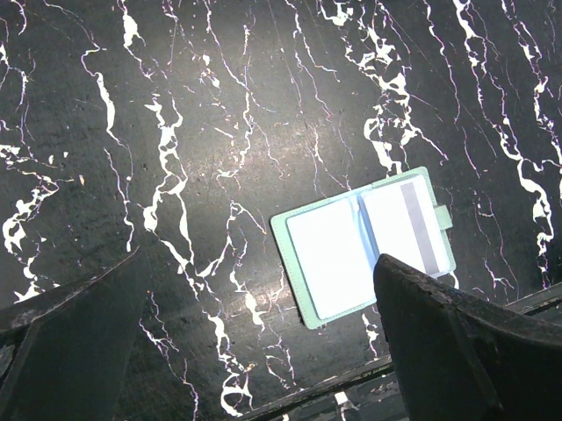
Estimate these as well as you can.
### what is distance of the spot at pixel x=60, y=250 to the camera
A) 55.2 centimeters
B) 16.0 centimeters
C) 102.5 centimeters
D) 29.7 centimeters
D)

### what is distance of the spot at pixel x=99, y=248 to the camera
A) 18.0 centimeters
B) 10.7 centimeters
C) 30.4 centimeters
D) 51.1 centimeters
C)

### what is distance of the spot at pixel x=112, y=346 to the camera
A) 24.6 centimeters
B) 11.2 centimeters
B)

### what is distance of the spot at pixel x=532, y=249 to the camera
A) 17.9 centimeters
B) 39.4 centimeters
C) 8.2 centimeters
B)

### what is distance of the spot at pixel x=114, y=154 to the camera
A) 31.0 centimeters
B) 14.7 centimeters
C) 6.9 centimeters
A)

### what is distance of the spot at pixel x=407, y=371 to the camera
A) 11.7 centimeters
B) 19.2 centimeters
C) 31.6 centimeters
A)

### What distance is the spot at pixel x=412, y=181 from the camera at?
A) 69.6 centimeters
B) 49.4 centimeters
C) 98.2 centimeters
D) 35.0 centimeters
D)

